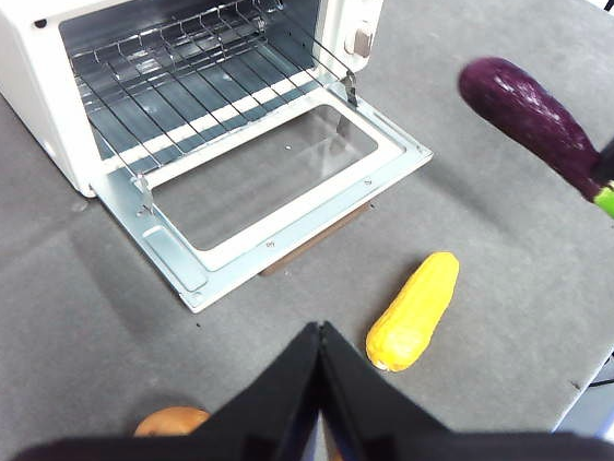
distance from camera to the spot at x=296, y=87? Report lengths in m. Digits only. 0.556
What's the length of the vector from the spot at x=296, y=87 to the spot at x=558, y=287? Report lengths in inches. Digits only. 13.6
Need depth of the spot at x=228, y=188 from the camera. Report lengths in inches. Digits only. 20.4
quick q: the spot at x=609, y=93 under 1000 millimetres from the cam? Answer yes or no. Yes.
